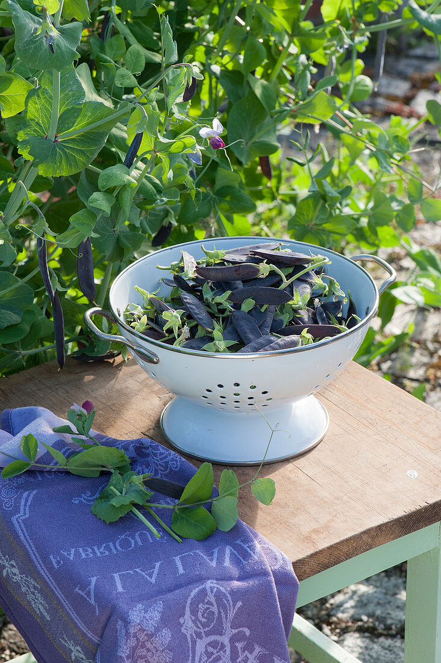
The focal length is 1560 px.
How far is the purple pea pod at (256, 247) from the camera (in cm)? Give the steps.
Edge pixels: (226, 254), (281, 244)
Actual span ≈ 5.9 cm
Span in the image = √((281 - 226)² + (254 - 244)²) = 56 px
Distance from the camera = focal length × actual span / span in the image = 1560 × 5.9 / 56 = 164.4 cm
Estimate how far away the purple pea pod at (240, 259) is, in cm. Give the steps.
Edge pixels: (222, 259), (262, 260)
Actual span ≈ 4.1 cm
Span in the image = √((262 - 222)² + (260 - 259)²) = 40 px
Distance from the camera = focal length × actual span / span in the image = 1560 × 4.1 / 40 = 159.9 cm
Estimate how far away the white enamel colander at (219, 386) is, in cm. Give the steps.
Edge pixels: (83, 317), (374, 317)
Actual span ≈ 29.2 cm
Span in the image = 374 - 83 = 291 px
Distance from the camera = focal length × actual span / span in the image = 1560 × 29.2 / 291 = 156.5 cm
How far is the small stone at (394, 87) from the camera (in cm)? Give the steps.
Edge pixels: (378, 84), (409, 92)
Actual span ≈ 13.3 cm
Span in the image = √((409 - 378)² + (92 - 84)²) = 32 px
Distance from the camera = focal length × actual span / span in the image = 1560 × 13.3 / 32 = 648.4 cm
